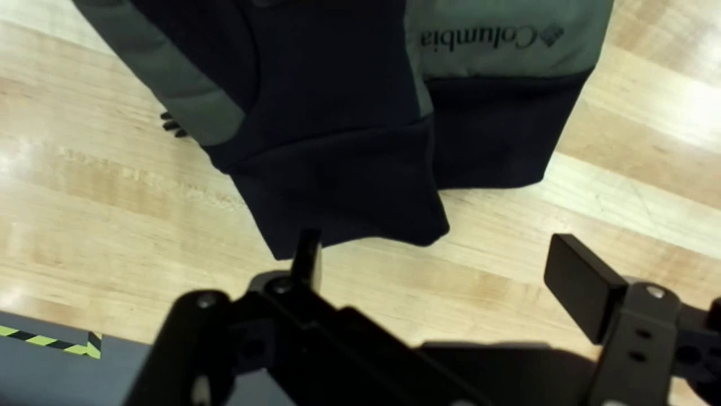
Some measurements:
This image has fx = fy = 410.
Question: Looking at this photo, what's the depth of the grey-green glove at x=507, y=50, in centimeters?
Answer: 15.9 centimeters

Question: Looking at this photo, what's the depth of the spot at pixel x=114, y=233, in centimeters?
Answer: 23.4 centimeters

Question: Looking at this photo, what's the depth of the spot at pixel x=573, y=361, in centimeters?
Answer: 9.0 centimeters

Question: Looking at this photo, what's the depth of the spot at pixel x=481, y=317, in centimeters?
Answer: 27.4 centimeters

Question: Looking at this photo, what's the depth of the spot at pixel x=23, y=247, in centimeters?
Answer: 23.7 centimeters

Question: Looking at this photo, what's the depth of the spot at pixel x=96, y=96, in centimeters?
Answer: 20.0 centimeters

